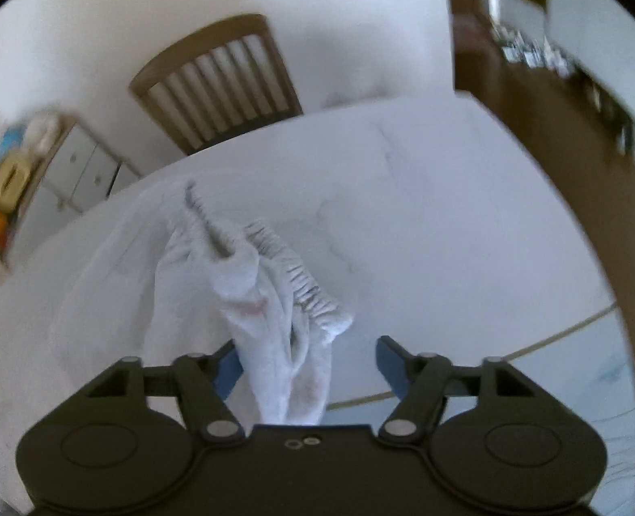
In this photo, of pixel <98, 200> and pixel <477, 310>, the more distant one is pixel <98, 200>.
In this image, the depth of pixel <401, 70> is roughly 802 mm.
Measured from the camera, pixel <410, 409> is 63 mm away.
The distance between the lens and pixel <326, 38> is 687 mm.
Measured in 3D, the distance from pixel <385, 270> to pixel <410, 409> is 158 mm.
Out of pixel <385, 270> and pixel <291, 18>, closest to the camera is pixel <385, 270>.
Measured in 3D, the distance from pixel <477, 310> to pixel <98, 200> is 1082 mm.
